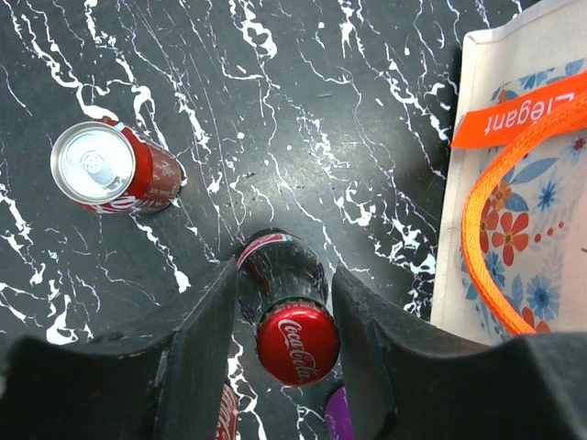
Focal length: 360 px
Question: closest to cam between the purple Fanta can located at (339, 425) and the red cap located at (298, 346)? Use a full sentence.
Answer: The nearer to the camera, of the purple Fanta can located at (339, 425) and the red cap located at (298, 346), is the red cap.

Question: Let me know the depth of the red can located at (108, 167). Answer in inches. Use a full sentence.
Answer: Looking through the camera, the red can located at (108, 167) is about 9 in away.

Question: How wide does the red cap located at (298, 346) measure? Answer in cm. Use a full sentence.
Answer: The width of the red cap located at (298, 346) is 3 cm.

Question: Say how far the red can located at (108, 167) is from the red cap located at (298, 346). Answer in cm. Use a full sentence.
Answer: distance from the red can located at (108, 167) to the red cap located at (298, 346) is roughly 19 cm

